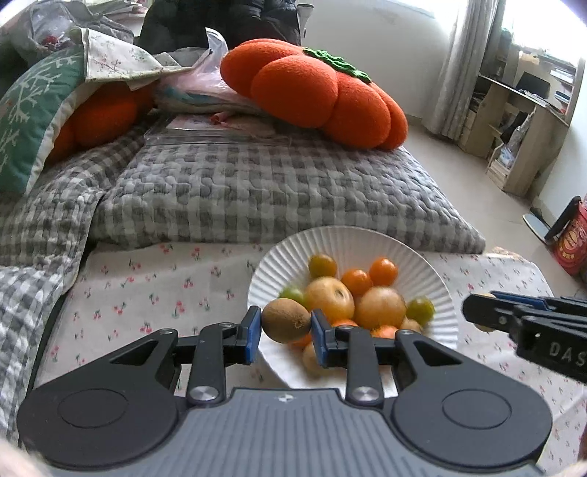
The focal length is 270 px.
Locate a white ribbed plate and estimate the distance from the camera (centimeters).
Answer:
(352, 244), 31.4 centimeters

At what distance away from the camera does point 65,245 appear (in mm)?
263

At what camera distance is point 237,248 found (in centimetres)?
33.1

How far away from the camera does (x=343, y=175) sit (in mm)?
365

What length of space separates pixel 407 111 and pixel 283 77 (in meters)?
2.21

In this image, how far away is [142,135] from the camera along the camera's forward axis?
475 millimetres

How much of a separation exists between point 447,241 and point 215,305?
1.122 feet

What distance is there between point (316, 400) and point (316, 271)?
221 mm

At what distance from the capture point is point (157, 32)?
66.5cm

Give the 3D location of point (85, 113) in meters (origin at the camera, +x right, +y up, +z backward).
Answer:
(-0.356, 0.245, -0.344)

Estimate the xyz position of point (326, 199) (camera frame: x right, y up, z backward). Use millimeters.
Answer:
(53, 65, -343)

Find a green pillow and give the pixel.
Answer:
(29, 117)

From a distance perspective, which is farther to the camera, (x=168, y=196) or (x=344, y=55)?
(x=344, y=55)

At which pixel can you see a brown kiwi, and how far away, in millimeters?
(285, 319), 140 millimeters

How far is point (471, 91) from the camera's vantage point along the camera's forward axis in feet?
5.03

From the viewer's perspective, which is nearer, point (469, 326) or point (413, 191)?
point (469, 326)

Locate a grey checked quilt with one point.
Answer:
[264, 191]

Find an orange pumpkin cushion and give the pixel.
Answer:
(316, 92)

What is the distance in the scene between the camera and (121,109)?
15.58 inches

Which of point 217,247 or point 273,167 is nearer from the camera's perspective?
point 217,247

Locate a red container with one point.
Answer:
[572, 242]

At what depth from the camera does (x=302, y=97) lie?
34.4 centimetres

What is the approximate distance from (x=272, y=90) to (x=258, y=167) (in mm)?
120
